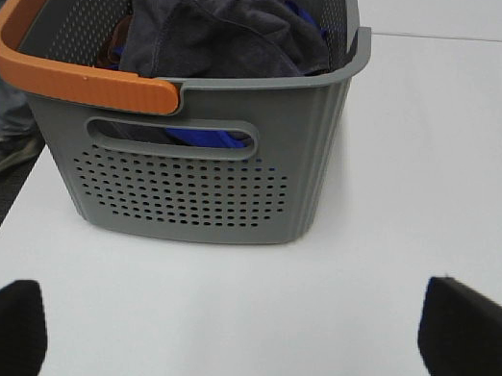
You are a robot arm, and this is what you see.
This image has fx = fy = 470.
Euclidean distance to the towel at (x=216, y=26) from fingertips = 36.7 cm
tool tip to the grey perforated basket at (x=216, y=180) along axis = 24.1 cm
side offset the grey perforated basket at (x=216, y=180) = Left: 1.0 cm
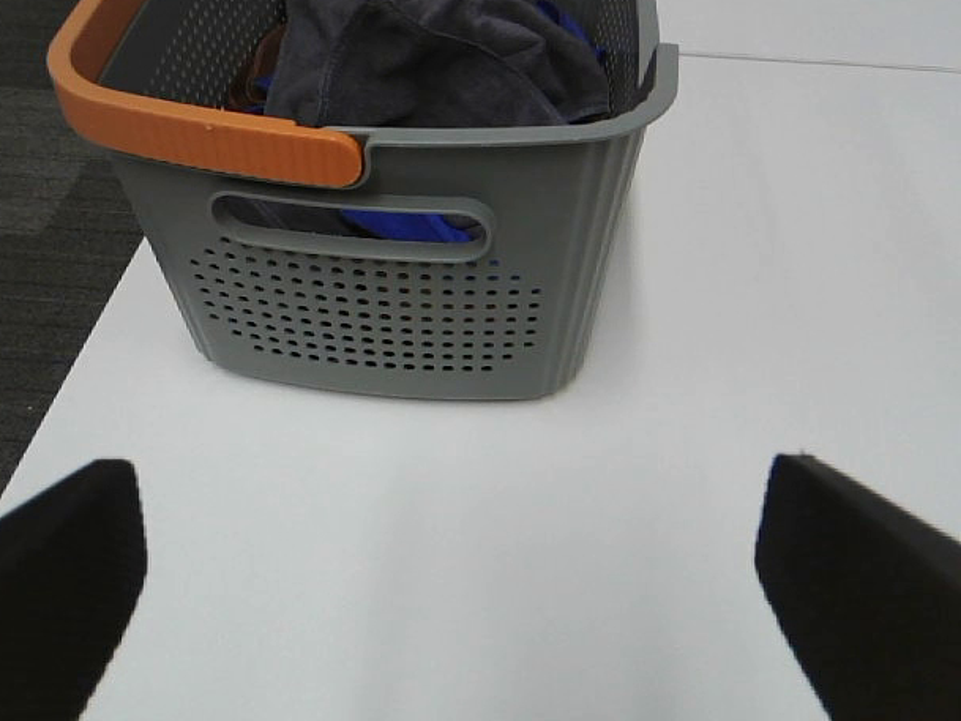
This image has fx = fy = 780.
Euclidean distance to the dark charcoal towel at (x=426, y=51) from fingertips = 37.2 cm
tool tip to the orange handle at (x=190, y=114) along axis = 20.2 cm
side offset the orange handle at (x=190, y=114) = Left: 9.6 cm
